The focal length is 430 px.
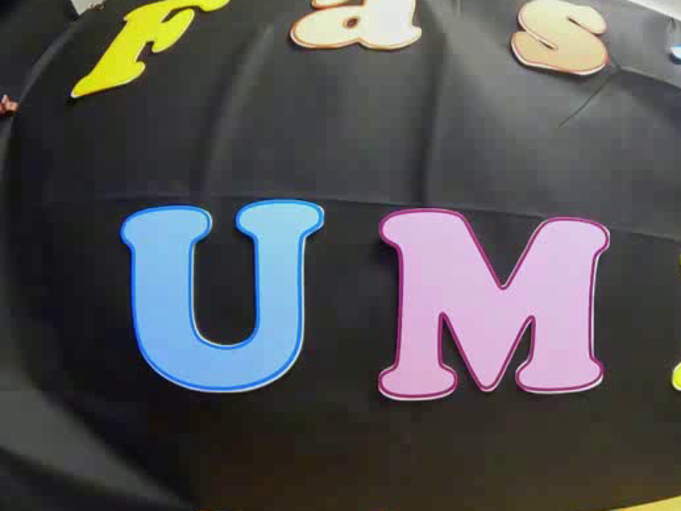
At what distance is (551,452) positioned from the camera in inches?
21.77

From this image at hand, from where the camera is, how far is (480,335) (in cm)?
59.3

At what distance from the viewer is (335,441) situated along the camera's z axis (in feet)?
2.014

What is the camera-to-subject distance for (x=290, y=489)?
621 millimetres

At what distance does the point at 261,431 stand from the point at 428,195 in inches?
19.47

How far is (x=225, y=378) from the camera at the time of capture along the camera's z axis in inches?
25.03

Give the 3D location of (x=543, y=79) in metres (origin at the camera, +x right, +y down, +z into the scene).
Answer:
(0.337, -0.398, 0.687)

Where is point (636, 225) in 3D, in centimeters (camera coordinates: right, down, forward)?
(49.1, -7.6, 60.1)

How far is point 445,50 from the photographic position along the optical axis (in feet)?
2.306

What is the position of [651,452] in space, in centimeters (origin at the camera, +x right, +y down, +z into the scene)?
(51.6, 38.9, 51.7)

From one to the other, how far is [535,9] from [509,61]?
0.229m

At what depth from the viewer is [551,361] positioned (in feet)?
1.865

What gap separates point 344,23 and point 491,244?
59.2 cm

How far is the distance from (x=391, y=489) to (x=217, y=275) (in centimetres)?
47.0

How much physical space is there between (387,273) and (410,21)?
571mm

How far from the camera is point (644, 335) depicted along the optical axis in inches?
21.96

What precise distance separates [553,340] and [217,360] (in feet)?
1.727

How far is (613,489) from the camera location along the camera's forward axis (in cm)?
51.9
